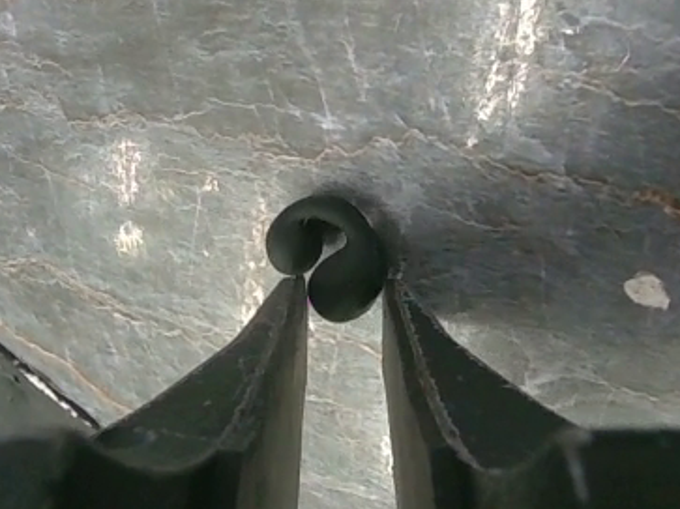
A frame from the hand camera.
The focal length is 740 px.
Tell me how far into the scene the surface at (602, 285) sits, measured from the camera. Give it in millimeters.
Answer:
roughly 125 millimeters
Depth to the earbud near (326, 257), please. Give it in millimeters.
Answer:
roughly 158 millimeters
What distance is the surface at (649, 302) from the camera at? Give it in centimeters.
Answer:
roughly 12.1 centimeters
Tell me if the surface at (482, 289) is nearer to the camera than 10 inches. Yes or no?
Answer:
yes
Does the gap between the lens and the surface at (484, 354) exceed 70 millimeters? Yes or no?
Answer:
yes
